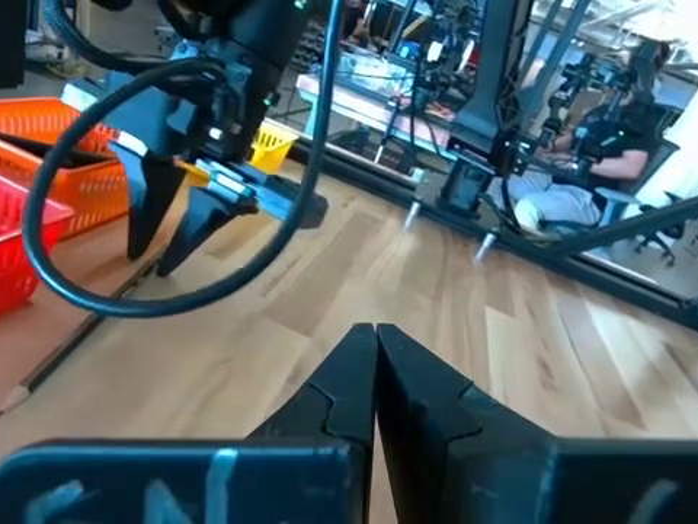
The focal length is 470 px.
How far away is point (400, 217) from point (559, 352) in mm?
264

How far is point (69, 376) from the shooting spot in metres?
0.226

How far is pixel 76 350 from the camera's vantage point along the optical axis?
241 mm

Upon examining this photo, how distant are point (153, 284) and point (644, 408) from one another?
0.409 meters

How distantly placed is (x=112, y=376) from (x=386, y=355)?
0.656 feet

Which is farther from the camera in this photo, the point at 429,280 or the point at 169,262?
the point at 429,280

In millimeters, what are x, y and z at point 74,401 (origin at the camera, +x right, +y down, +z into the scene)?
(-128, 65, 215)

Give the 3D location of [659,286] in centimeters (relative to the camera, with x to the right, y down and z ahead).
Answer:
(45.1, 3.5, 69.0)

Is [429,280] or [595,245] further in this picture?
[595,245]

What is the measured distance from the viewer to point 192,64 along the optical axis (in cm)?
24.8

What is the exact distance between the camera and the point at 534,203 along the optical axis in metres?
0.653

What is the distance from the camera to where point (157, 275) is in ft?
1.061

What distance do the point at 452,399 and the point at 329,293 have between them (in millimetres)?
317

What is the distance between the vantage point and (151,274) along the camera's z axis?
0.321 metres

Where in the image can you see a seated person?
[612, 118]

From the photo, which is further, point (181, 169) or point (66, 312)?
point (181, 169)

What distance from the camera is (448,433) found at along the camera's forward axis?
6.0 centimetres

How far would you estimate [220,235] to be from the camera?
0.407 m
